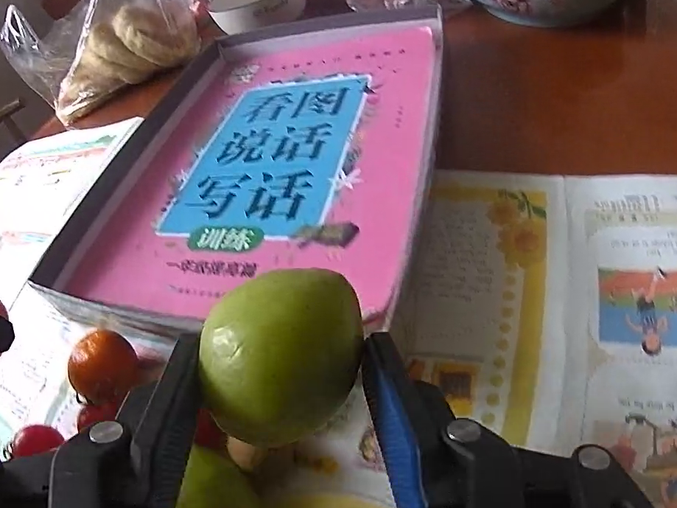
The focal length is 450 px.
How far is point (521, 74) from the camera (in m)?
0.299
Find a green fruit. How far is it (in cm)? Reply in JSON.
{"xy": [281, 339], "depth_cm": 10.0}
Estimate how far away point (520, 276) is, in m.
0.195
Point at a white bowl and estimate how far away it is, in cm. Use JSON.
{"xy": [514, 3], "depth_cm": 32.0}
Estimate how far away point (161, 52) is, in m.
0.488
